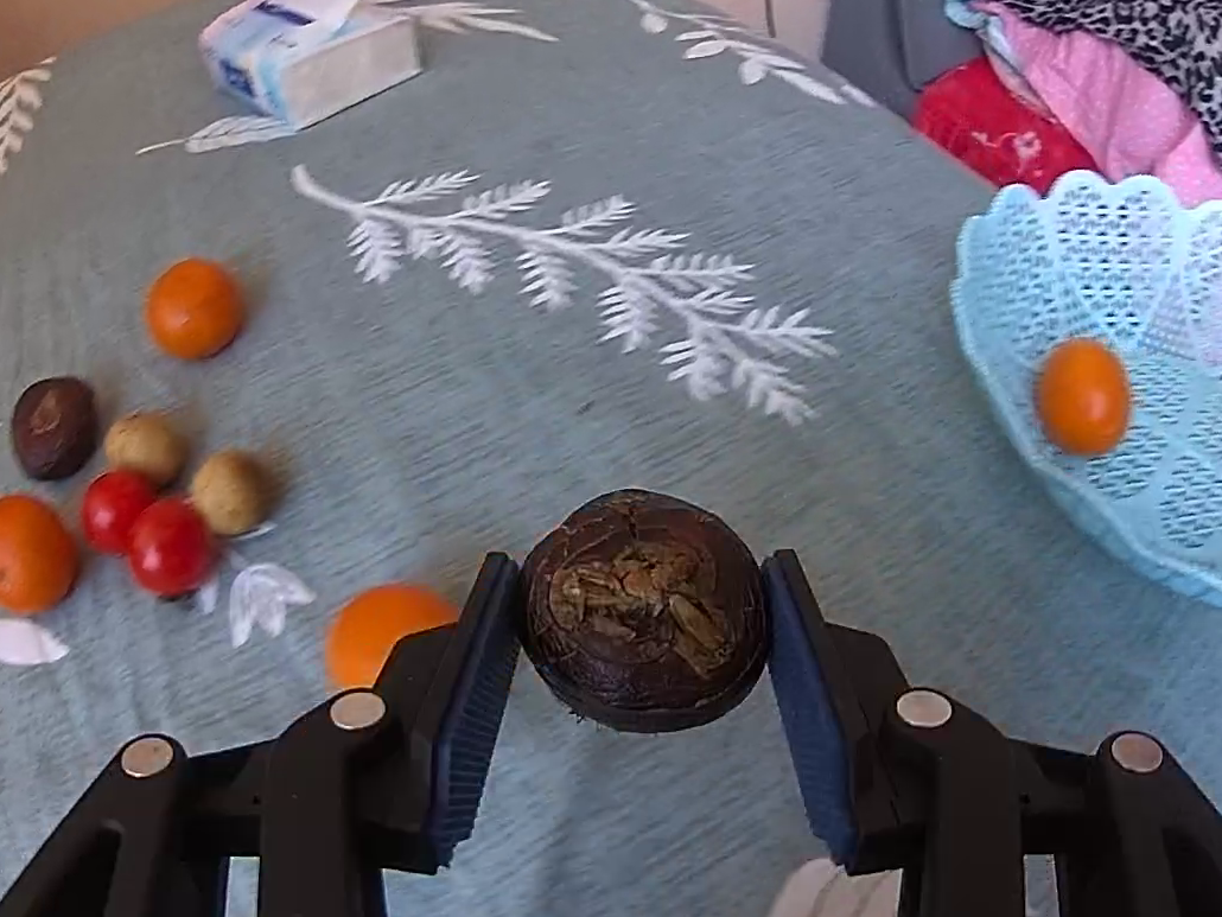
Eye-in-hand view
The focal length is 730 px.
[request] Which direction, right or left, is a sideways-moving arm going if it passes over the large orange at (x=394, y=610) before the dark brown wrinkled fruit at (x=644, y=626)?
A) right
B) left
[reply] A
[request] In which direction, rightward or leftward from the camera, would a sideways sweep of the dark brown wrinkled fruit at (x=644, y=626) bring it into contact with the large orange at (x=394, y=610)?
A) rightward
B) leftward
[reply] B
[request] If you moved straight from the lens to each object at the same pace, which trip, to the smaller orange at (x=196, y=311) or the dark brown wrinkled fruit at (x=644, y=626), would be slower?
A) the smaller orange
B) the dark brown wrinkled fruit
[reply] A
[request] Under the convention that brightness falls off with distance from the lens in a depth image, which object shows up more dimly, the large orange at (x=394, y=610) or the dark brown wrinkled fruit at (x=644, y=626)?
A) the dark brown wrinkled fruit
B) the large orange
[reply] B
